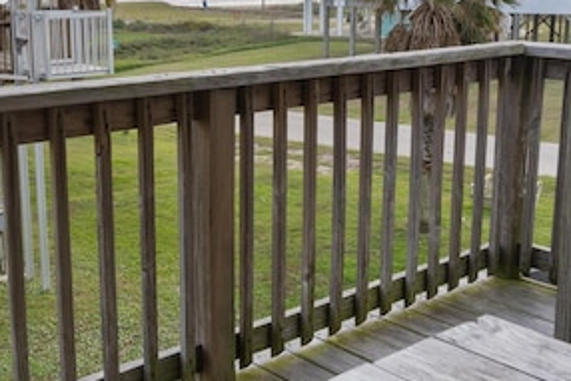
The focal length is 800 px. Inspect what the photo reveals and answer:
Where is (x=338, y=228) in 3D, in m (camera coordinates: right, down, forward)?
(0.16, 0.11, 2.49)

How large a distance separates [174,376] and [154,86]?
808mm

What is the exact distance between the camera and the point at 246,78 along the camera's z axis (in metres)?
2.04

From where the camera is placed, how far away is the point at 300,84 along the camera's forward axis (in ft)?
7.30

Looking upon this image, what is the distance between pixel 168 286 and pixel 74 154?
5.91 m

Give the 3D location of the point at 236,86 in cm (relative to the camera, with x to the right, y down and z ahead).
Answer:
(-13, -27, 204)

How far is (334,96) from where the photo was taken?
2.30m

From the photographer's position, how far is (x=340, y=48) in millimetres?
19555

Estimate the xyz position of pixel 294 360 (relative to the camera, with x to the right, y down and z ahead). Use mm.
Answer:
(24, 499, 2403)

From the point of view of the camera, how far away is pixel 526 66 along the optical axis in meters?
2.84

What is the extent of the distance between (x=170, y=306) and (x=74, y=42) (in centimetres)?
337

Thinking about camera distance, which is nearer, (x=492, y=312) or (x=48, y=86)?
(x=48, y=86)

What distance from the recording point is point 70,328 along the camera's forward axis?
190cm

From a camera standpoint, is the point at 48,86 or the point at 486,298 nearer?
the point at 48,86

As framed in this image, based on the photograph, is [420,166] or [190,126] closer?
[190,126]

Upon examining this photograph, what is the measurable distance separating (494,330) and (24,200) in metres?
6.92

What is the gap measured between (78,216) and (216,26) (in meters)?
15.2

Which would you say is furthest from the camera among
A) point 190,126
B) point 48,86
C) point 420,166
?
point 420,166

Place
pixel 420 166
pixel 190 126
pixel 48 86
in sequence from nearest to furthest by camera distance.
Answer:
pixel 48 86 < pixel 190 126 < pixel 420 166

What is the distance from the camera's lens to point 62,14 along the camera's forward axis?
7.67 m

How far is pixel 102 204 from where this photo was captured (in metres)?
1.88

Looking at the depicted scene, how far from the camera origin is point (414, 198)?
9.00ft

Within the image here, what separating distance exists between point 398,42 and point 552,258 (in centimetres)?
630
